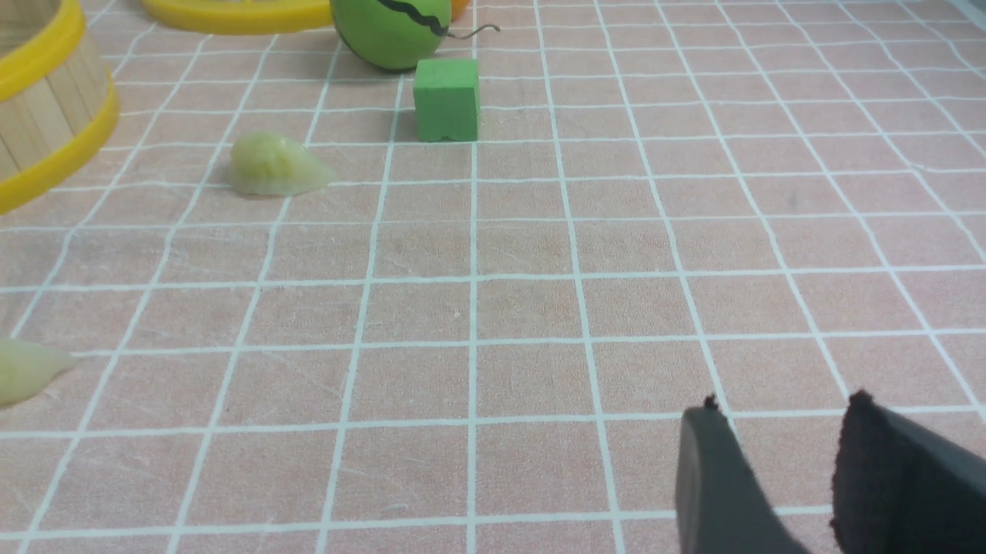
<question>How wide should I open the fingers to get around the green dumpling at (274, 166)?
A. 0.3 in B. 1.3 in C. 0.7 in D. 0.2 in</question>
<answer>B</answer>
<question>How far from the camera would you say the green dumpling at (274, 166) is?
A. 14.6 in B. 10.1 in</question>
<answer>A</answer>
